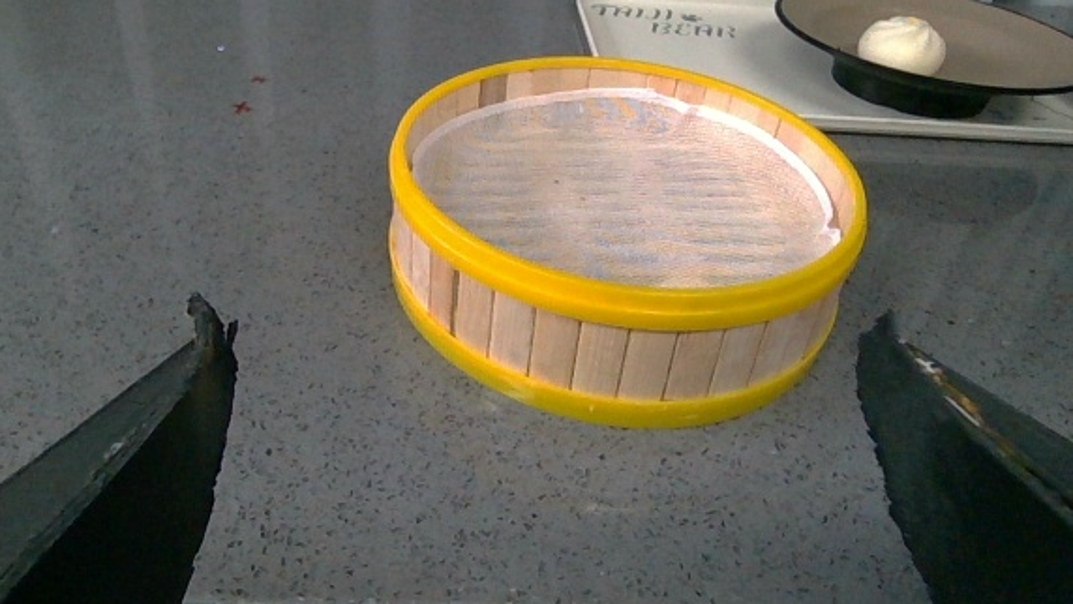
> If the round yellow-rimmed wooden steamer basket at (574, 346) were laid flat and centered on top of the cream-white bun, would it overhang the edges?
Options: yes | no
yes
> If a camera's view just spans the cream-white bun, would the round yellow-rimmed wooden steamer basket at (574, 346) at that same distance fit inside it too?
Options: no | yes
no
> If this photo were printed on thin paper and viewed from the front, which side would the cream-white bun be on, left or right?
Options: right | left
right
